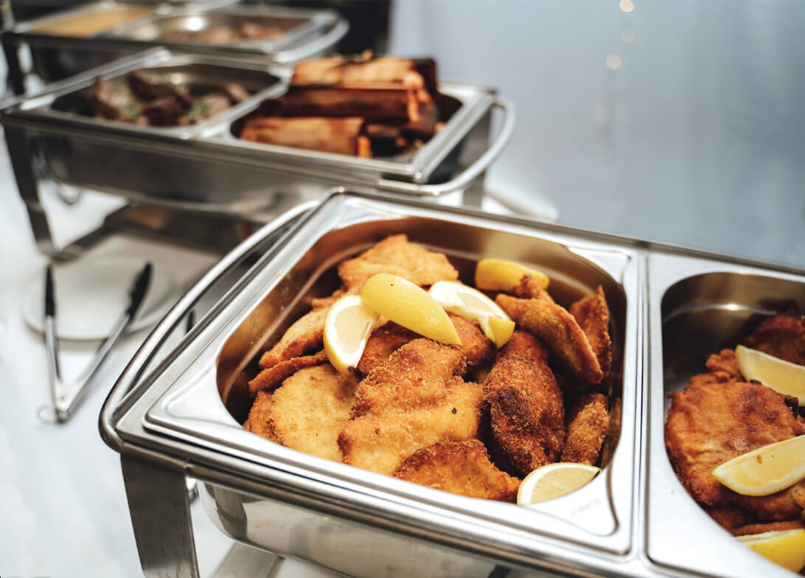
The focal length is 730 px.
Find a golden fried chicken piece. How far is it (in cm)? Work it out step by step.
Position in the image: (525, 405)
Edges: (516, 331), (532, 469)
Apparent size = √((532 − 516)² + (469 − 331)²) = 139 px
Actual size ≈ 10.3 cm
Distance from the camera = focal length × actual size ÷ apparent size = 730 × 10.3 ÷ 139 = 54.1 cm
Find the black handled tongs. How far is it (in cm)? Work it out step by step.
Position in the image: (51, 344)
Edges: (40, 417), (148, 262)
Apparent size = √((148 − 40)² + (417 − 262)²) = 189 px
Actual size ≈ 19.6 cm
Distance from the camera = focal length × actual size ÷ apparent size = 730 × 19.6 ÷ 189 = 75.7 cm
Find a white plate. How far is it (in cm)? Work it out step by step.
Position in the image: (98, 297)
Edges: (23, 308), (174, 287)
Apparent size = √((174 − 23)² + (308 − 287)²) = 152 px
Actual size ≈ 18.1 cm
Distance from the camera = focal length × actual size ÷ apparent size = 730 × 18.1 ÷ 152 = 86.9 cm
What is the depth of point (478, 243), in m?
0.68
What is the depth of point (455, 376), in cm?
55.8
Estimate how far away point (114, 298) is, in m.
0.87
